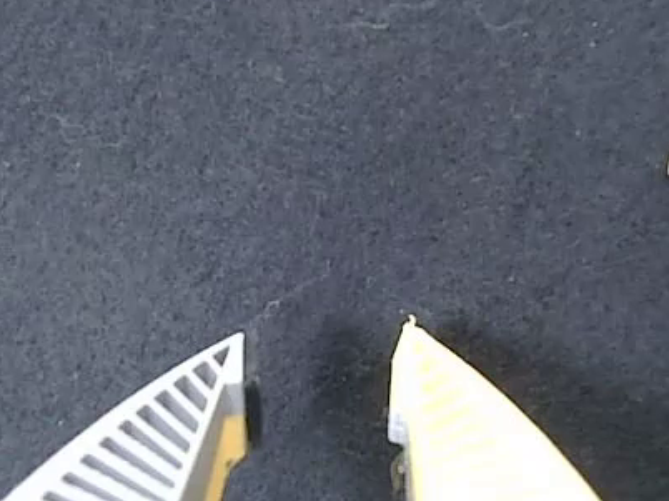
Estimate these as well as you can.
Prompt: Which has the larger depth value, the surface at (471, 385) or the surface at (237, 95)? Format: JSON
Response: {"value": "surface at (237, 95)"}

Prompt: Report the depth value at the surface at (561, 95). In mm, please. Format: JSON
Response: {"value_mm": 126}

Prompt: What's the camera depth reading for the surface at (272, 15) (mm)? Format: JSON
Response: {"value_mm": 134}

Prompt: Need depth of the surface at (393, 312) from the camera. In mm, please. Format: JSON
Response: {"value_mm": 130}

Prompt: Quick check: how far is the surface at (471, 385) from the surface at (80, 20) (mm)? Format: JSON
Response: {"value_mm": 98}

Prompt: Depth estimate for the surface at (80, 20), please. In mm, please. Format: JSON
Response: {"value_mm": 142}

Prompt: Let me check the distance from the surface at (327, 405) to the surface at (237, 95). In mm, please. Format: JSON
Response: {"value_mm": 57}

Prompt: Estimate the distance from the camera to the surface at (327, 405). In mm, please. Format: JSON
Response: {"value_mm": 132}

